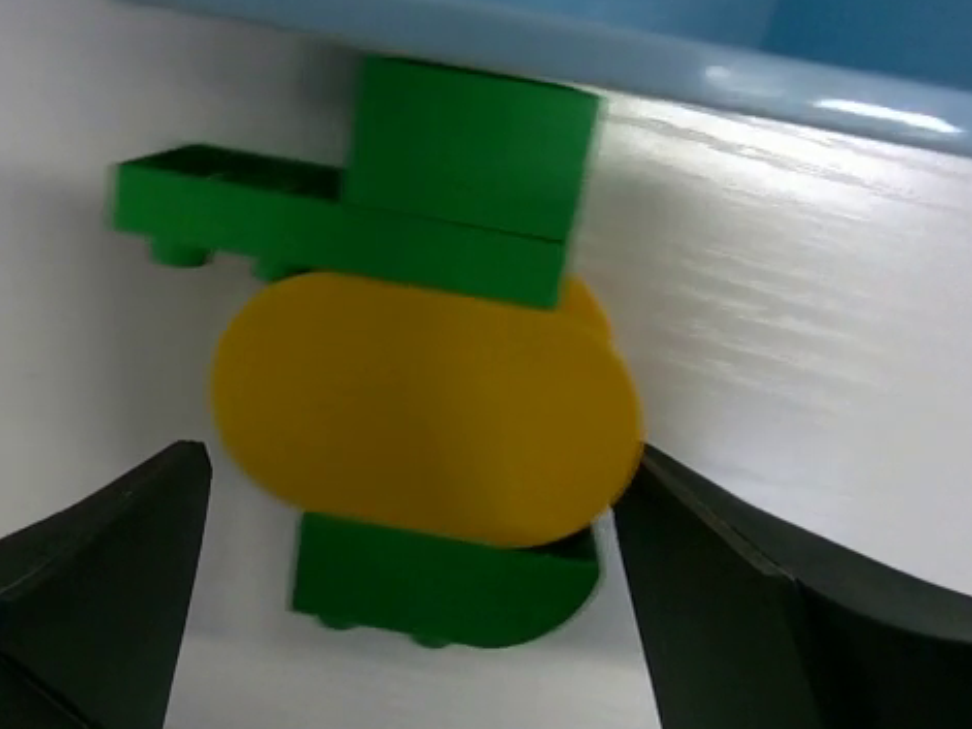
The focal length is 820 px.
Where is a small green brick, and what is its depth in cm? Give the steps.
Position in the image: (457, 145)
Opposite edges: (355, 127), (585, 168)
Apparent size = sqrt((585 - 355)^2 + (168 - 127)^2) = 234 px
True size ≈ 3.0 cm
Depth = focal length * true size / apparent size = 820 * 3.0 / 234 = 10.5 cm
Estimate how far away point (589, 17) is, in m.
0.126
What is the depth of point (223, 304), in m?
0.148
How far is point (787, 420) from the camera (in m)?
0.147
